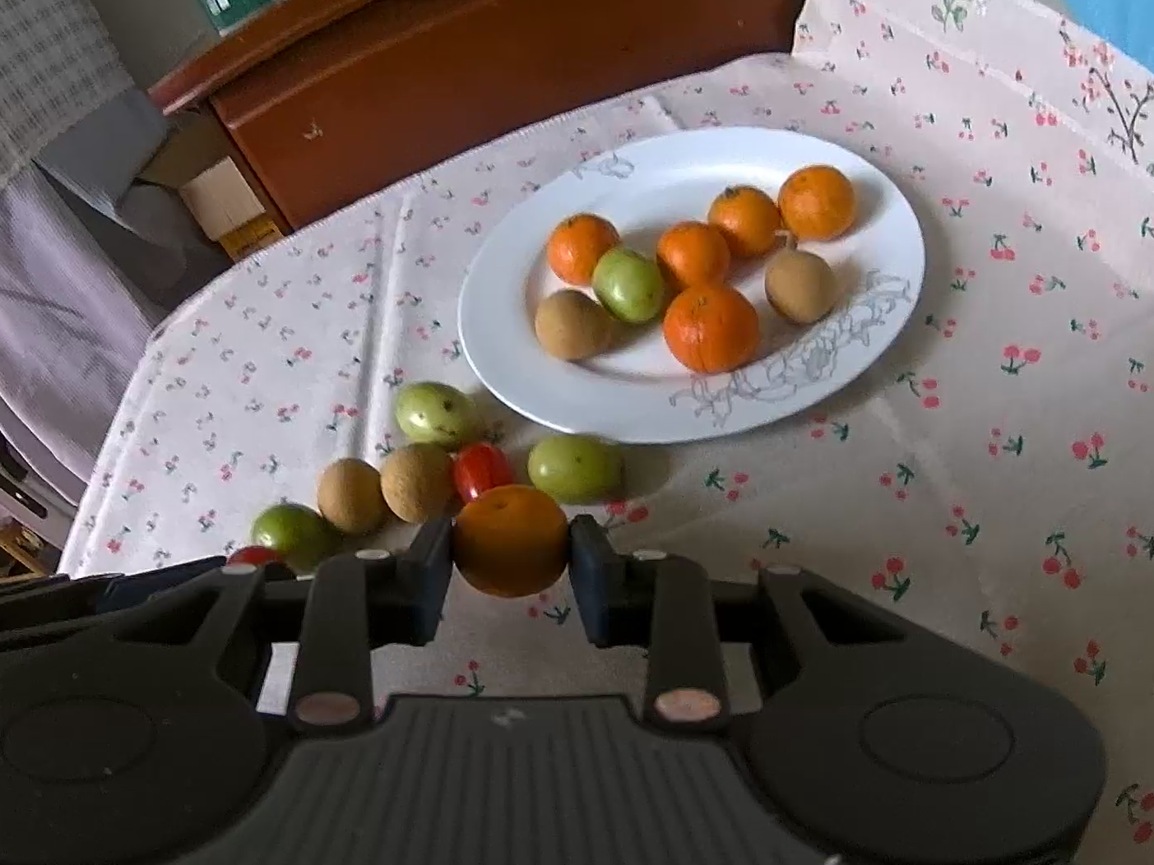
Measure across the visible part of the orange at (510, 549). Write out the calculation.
True span ≈ 2.7 cm
Edges: (510, 484), (510, 598)
Apparent span = 598 − 484 = 114 px
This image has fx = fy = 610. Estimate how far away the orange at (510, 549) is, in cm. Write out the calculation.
Distance from the camera = focal length × true span / apparent span = 610 × 2.7 / 114 = 14.4 cm
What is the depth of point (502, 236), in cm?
30.7
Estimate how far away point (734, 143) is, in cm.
29.0
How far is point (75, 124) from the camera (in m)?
0.487
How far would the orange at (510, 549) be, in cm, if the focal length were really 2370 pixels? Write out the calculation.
Distance from the camera = focal length × true span / apparent span = 2370 × 2.7 / 114 = 56.1 cm
